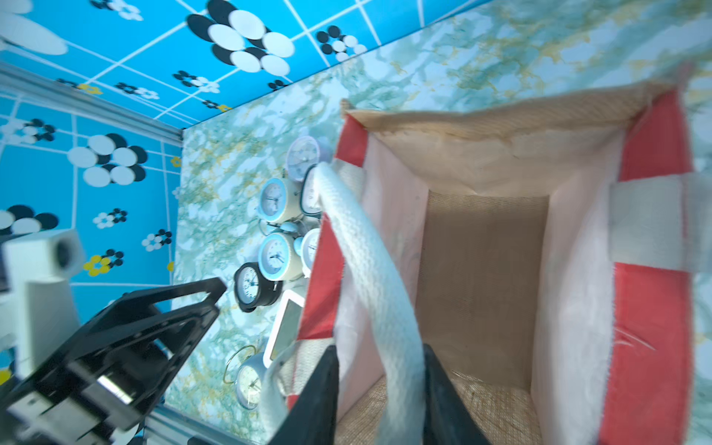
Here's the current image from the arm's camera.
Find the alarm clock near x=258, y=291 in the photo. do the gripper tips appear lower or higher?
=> Lower.
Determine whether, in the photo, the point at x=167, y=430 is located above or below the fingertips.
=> Below.
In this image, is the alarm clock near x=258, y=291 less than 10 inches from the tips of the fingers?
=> No.
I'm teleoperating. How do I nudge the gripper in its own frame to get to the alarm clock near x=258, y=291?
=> Left: 8.0 inches, down: 8.9 inches, forward: 11.3 inches.
